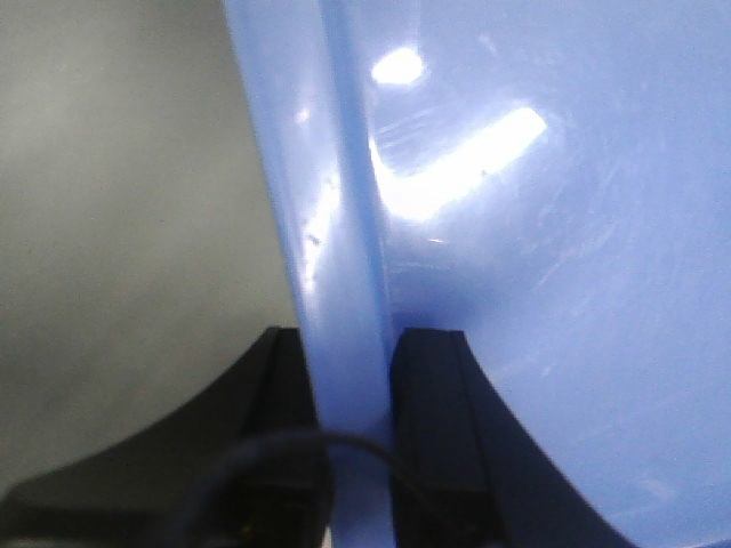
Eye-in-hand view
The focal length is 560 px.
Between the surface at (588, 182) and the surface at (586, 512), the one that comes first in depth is the surface at (586, 512).
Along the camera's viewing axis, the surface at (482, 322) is 13.1 cm out.
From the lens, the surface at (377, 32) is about 11.8 cm away.
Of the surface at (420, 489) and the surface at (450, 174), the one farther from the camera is the surface at (450, 174).
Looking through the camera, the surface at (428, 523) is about 6.9 cm away.
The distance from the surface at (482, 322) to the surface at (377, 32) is 6.8 cm.
